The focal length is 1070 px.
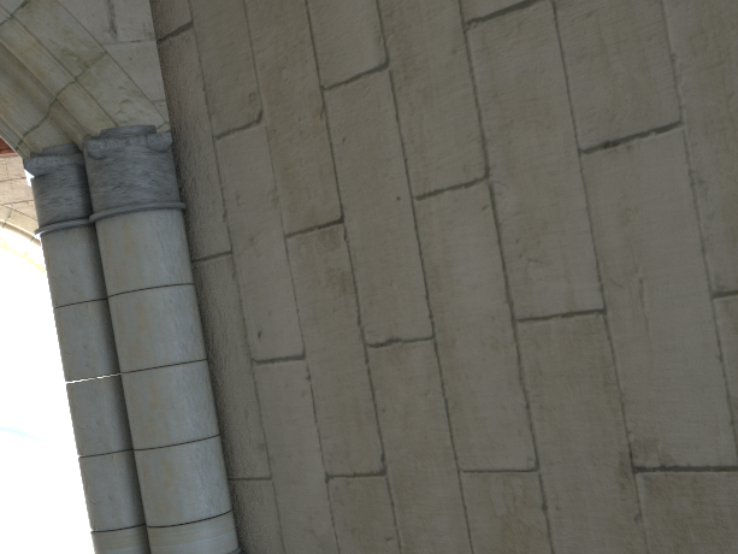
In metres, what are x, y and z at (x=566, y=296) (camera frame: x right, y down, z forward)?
(0.43, 0.04, 2.32)

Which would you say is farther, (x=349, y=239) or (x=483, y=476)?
(x=349, y=239)

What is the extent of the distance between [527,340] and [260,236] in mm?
978

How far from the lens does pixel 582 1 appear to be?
2242 mm

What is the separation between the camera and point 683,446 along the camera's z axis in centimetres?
214

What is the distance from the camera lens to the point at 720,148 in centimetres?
204

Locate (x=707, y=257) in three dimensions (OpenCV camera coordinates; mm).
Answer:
(662, -39, 2077)

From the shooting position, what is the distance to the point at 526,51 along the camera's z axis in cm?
235

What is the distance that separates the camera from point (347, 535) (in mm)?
2909

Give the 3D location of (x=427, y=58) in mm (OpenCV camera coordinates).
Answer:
(141, -516, 2562)

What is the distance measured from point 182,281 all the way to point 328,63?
817 millimetres

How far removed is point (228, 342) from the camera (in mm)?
3228

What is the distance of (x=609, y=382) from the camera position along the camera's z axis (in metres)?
2.26

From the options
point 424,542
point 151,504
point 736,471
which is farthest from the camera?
point 151,504

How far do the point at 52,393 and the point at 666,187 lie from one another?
914 cm

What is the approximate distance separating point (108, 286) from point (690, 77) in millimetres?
1831

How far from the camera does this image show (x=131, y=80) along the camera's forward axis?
3.22 meters

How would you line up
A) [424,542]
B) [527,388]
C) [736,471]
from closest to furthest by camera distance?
1. [736,471]
2. [527,388]
3. [424,542]

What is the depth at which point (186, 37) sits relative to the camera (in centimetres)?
325

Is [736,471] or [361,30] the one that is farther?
[361,30]

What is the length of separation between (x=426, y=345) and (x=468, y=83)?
25.1 inches

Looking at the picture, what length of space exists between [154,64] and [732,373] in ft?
6.46

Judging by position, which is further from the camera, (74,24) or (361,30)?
(74,24)
